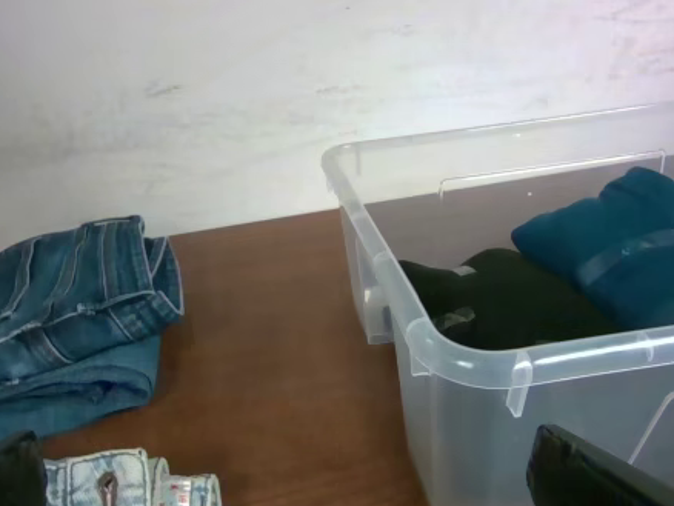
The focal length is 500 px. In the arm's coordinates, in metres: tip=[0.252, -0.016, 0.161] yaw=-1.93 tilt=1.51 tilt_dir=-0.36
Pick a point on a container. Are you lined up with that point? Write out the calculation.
Container: at (667, 391)
Where the gripper would land if lowered vertically: below the picture
Gap right in the picture ≈ 0.138 m
Gap up in the picture ≈ 0.076 m
Picture right, in the arm's axes = (cos(yaw), sin(yaw)) = (cos(-1.93), sin(-1.93)) = (-0.352, -0.936)
Picture up, in the arm's axes = (-sin(yaw), cos(yaw)) = (0.936, -0.352)
Move = gap right × picture right + gap up × picture up = 0.138 × (-0.352, -0.936) + 0.076 × (0.936, -0.352) = (0.023, -0.156) m
New position = tip + move = (0.252, -0.016) + (0.023, -0.156) = (0.275, -0.172) m
Distance to move = √(0.023² + (-0.156)²) = 0.158 m
Lined up (within 0.02 m)? 0.158 ≥ 0.02, so no
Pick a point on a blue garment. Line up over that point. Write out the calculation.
Blue garment: at (31, 359)
Where the gripper would land if lowered vertically: below the picture
Gap right in the picture ≈ -0.191 m
Gap up in the picture ≈ 0.204 m
Picture right, in the arm's axes = (cos(yaw), sin(yaw)) = (cos(-1.93), sin(-1.93)) = (-0.352, -0.936)
Picture up, in the arm's axes = (-sin(yaw), cos(yaw)) = (0.936, -0.352)
Move = gap right × picture right + gap up × picture up = -0.191 × (-0.352, -0.936) + 0.204 × (0.936, -0.352) = (0.258, 0.107) m
New position = tip + move = (0.252, -0.016) + (0.258, 0.107) = (0.510, 0.091) m
Distance to move = √(0.258² + 0.107²) = 0.279 m
Lined up before the move (within 0.02 m)? 0.279 ≥ 0.02, so no
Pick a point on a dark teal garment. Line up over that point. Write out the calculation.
Dark teal garment: at (502, 306)
Where the gripper would land if lowered vertically: below the picture
Gap right in the picture ≈ 0.122 m
Gap up in the picture ≈ 0.195 m
Picture right, in the arm's axes = (cos(yaw), sin(yaw)) = (cos(-1.93), sin(-1.93)) = (-0.352, -0.936)
Picture up, in the arm's axes = (-sin(yaw), cos(yaw)) = (0.936, -0.352)
Move = gap right × picture right + gap up × picture up = 0.122 × (-0.352, -0.936) + 0.195 × (0.936, -0.352) = (0.140, -0.183) m
New position = tip + move = (0.252, -0.016) + (0.140, -0.183) = (0.392, -0.199) m
Distance to move = √(0.140² + (-0.183)²) = 0.230 m
Lined up before the move (within 0.02 m)? 0.230 ≥ 0.02, so no
